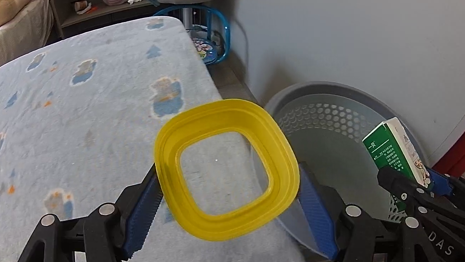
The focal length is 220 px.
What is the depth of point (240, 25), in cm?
94.2
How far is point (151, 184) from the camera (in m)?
0.09
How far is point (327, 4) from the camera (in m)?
0.44
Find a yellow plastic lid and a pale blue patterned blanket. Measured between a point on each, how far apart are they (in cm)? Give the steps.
Yellow plastic lid: at (213, 118), depth: about 12.8 cm
Pale blue patterned blanket: at (59, 129), depth: about 25.2 cm
Gap across the image: about 24.3 cm
Depth gap = 25.2 - 12.8 = 12.4 cm
Total distance = sqrt(gap across the image^2 + depth gap^2) = sqrt(24.3^2 + 12.4^2) = 27.3 cm
